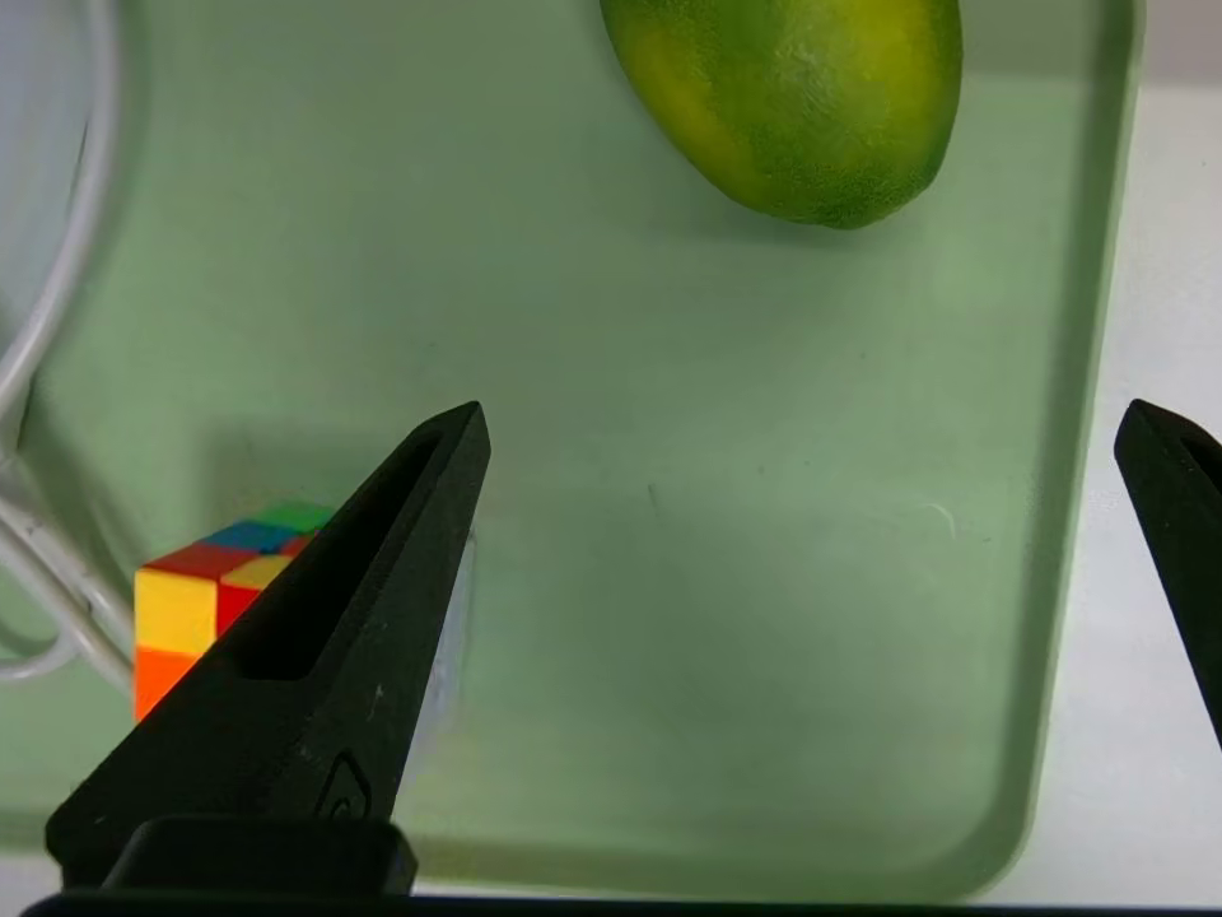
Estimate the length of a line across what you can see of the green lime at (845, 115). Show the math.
Actual span ≈ 5.9 cm
Edges: (651, 115), (955, 115)
Apparent span = 955 − 651 = 304 px
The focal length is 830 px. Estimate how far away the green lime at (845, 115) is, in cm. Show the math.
Distance = focal length × actual span / apparent span = 830 × 5.9 / 304 = 16.1 cm
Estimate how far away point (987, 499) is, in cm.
22.1
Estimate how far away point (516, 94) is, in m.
0.205
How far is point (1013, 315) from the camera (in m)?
0.211
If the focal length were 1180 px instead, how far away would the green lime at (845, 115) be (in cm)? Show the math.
Distance = focal length × actual span / apparent span = 1180 × 5.9 / 304 = 22.9 cm
